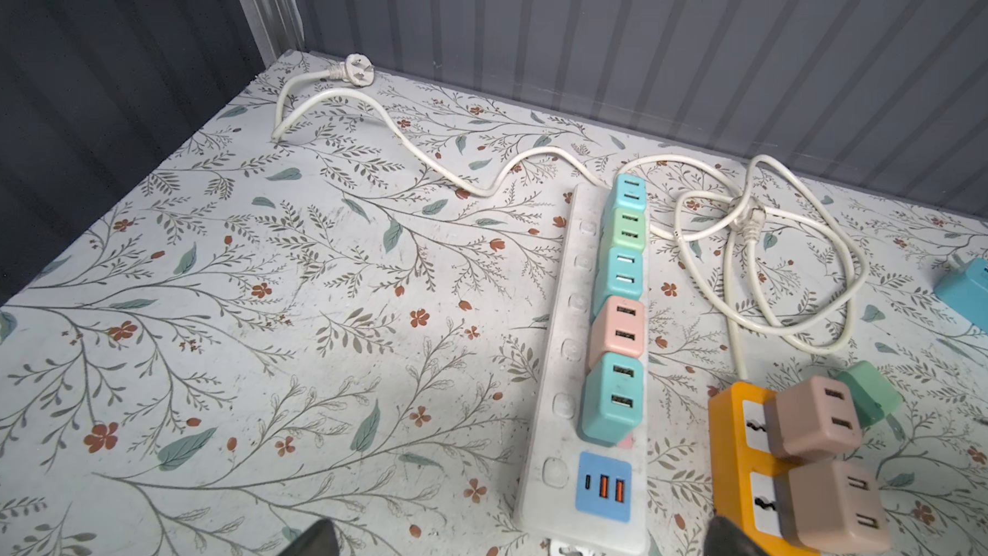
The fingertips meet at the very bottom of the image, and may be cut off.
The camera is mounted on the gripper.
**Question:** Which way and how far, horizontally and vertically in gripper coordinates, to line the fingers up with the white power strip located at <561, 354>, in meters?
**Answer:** 0.032 m to the right, then 0.050 m down

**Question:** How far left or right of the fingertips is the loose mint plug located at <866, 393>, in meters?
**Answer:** 0.277 m to the right

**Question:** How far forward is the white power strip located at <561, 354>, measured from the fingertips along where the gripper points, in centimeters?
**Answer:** 17.1 cm

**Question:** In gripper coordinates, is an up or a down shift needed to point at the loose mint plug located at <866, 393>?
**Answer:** down

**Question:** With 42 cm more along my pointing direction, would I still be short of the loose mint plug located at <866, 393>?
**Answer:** no

